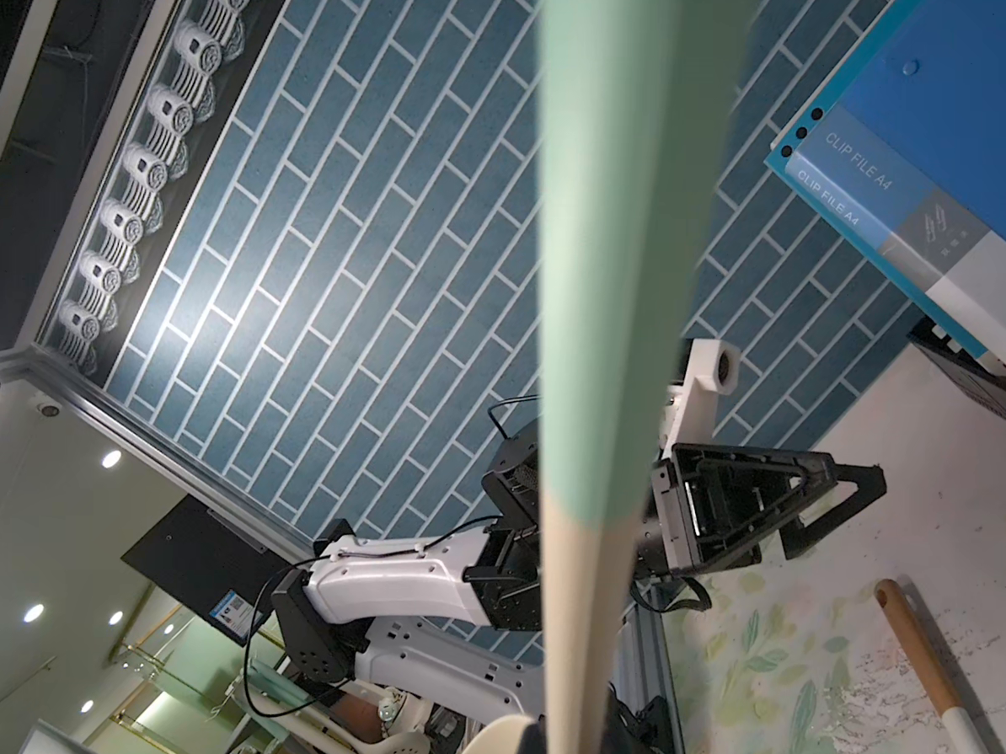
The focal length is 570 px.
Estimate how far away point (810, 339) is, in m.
0.76
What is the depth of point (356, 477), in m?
0.85
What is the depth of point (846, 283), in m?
0.73
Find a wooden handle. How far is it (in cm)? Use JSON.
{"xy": [890, 596], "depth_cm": 46.5}
